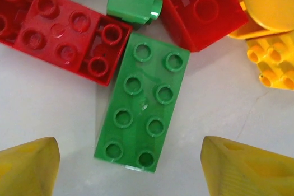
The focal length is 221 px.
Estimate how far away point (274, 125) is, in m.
0.13
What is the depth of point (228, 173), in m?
0.07
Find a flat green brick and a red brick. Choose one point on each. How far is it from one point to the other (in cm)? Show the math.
Flat green brick: pixel (142, 103), depth ≈ 10.5 cm
Red brick: pixel (56, 32), depth ≈ 10.1 cm
Offset across the image ≈ 5.2 cm
Depth offset = 10.5 - 10.1 = 0.4 cm
Straight-line distance = sqrt(offset across the image^2 + depth offset^2) = sqrt(5.2^2 + 0.4^2) = 5.2 cm
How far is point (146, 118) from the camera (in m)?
0.10
